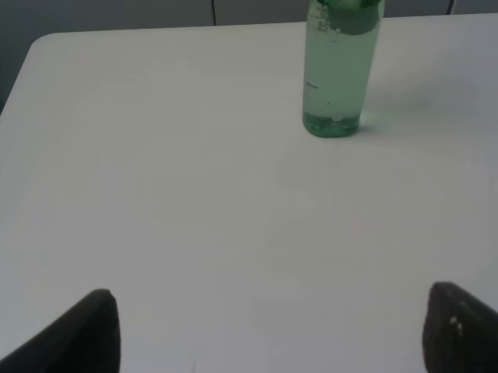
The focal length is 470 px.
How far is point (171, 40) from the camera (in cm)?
62.5
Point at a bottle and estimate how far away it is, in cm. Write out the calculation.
Location: (343, 27)
Endpoints: (305, 66), (370, 69)
Apparent size = √((370 - 305)² + (69 - 66)²) = 65 px
True size ≈ 6.1 cm
Depth = focal length · true size / apparent size = 470 · 6.1 / 65 = 44.1 cm
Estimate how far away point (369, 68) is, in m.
0.457
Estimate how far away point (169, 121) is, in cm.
53.0
